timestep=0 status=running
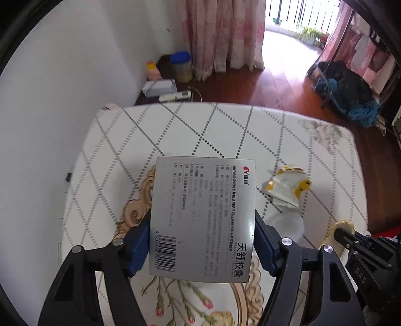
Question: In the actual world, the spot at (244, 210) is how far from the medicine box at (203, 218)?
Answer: 0.026 meters

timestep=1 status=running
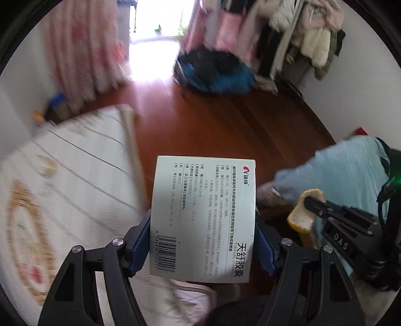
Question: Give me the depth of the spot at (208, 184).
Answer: 0.094 meters

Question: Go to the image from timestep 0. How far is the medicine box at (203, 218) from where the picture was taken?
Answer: 0.088 meters

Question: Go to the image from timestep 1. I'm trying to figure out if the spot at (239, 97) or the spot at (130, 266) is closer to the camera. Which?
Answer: The spot at (130, 266)

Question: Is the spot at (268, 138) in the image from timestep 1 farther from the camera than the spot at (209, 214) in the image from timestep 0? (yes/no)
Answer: Yes

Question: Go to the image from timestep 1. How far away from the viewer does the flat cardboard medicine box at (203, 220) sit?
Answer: 0.088 meters

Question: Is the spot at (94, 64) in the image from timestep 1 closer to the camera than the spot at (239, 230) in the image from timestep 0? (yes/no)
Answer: No

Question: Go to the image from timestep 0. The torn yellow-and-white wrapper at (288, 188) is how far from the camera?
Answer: 0.180 meters

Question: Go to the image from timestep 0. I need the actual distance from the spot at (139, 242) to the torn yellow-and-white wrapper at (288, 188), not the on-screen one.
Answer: 0.184 meters

